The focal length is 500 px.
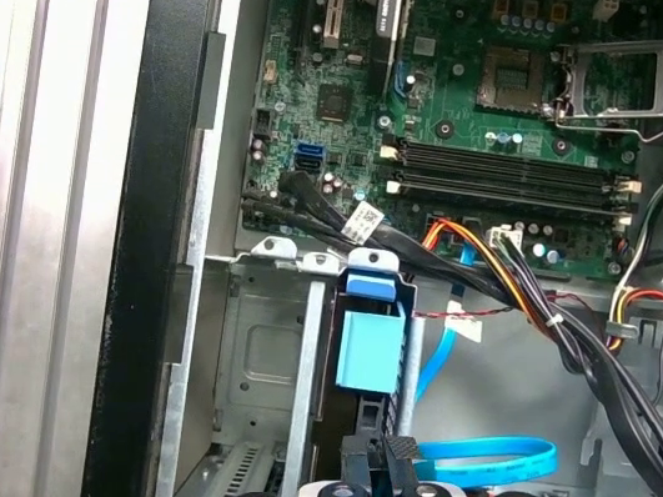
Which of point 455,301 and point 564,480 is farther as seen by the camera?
point 564,480

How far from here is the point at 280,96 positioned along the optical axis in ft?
1.035

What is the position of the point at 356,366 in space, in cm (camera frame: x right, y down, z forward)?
(0.9, 4.0, 16.8)

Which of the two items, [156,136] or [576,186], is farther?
[576,186]

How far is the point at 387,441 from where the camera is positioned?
0.152 metres

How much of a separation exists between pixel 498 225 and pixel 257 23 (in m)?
0.189

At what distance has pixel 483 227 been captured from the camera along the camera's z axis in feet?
0.989

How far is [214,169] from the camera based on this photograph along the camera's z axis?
0.162 meters

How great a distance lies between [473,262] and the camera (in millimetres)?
273

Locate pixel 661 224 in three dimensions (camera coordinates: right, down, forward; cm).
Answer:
(21.5, -1.6, 31.5)

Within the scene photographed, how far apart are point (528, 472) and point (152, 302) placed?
0.471 feet

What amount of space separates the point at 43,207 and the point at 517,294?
0.304 m

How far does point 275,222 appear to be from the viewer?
0.303 meters

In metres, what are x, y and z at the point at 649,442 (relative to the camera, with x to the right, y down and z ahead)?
(0.136, 0.083, 0.202)

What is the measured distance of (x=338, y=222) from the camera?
0.811 ft

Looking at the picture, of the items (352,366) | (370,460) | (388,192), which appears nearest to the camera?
(370,460)

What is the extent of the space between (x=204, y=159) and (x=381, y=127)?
174 millimetres

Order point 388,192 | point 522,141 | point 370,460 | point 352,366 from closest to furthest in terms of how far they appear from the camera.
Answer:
point 370,460, point 352,366, point 388,192, point 522,141

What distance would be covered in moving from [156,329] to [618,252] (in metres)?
0.271

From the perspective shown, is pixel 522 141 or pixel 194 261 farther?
pixel 522 141

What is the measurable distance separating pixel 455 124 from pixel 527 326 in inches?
5.57

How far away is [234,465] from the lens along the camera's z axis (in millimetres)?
271

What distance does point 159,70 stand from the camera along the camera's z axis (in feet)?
0.515
